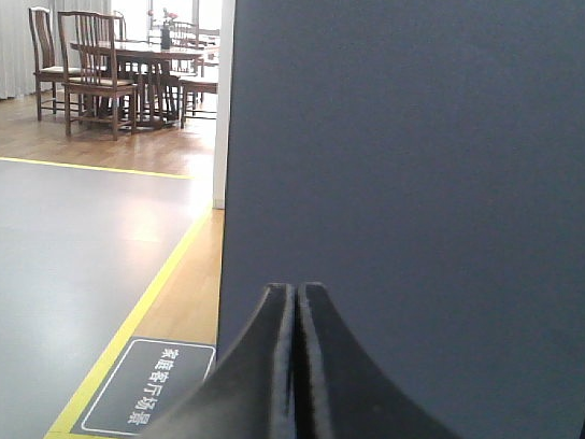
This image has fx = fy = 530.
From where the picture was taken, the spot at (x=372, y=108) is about 17.4 in away.
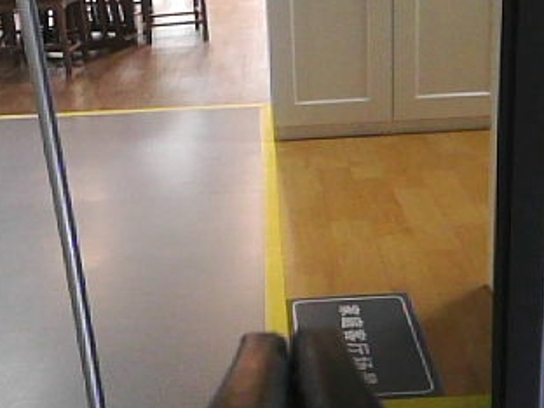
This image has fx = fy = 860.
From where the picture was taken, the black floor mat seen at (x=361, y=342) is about 77.8 in away.
